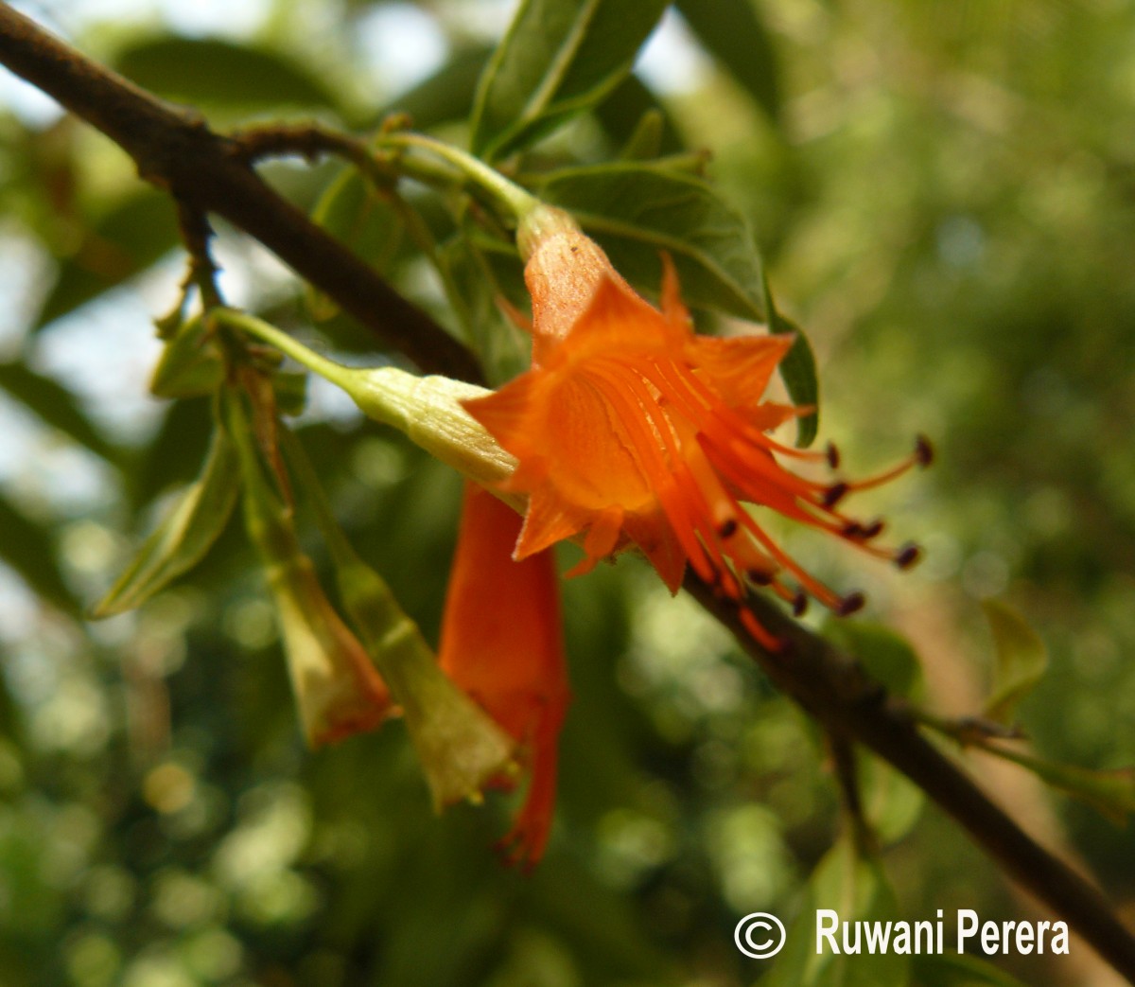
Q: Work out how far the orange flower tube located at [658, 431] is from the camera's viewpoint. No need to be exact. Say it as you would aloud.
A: six centimetres
